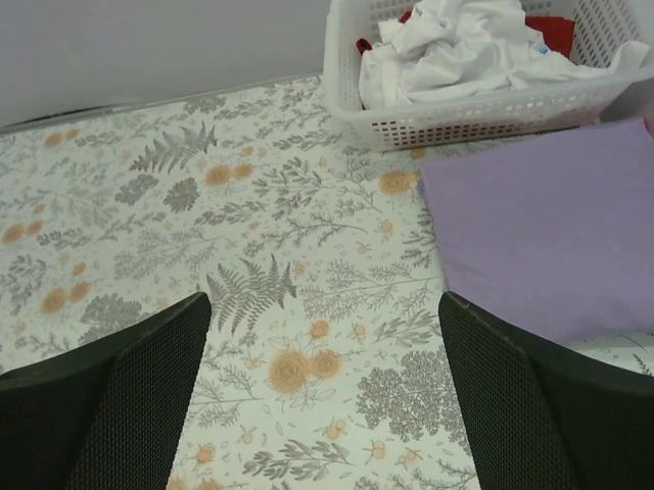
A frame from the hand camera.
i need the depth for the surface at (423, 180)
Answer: Looks like 45.2 cm.
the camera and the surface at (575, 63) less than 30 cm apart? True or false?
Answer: false
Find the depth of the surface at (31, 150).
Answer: Looks like 73.8 cm.
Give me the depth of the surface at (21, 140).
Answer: Roughly 76.2 cm.
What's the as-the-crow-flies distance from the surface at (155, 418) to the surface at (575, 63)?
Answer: About 62.1 cm apart.
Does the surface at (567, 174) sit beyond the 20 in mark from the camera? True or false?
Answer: false
